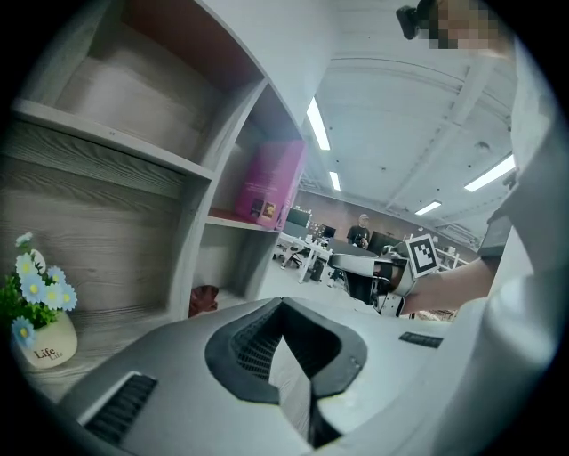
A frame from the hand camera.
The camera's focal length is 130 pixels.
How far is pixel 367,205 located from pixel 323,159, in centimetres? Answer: 254
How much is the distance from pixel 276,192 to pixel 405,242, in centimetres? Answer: 30
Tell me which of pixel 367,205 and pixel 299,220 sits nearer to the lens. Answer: pixel 299,220
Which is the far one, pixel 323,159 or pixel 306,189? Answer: pixel 306,189
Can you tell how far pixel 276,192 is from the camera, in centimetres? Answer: 34
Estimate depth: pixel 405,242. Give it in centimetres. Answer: 18
